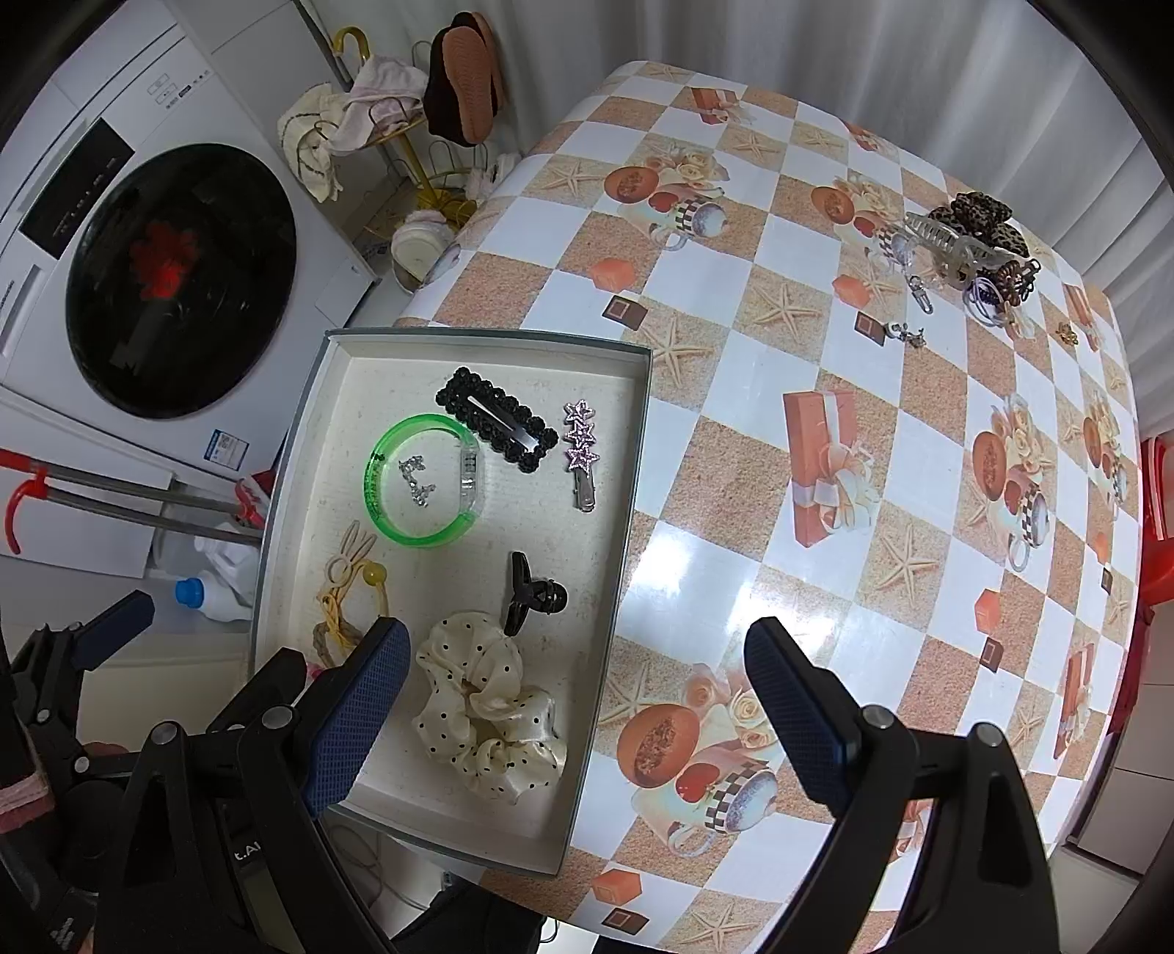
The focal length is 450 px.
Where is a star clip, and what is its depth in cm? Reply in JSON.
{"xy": [582, 456], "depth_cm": 24.5}
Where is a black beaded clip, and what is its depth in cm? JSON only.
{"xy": [497, 430], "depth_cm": 24.5}
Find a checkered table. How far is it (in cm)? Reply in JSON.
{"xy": [844, 441], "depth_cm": 23.8}
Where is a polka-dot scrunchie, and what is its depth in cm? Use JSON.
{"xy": [489, 709], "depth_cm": 20.4}
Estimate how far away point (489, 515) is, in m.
0.245
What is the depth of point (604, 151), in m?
0.302
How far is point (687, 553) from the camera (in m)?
0.236
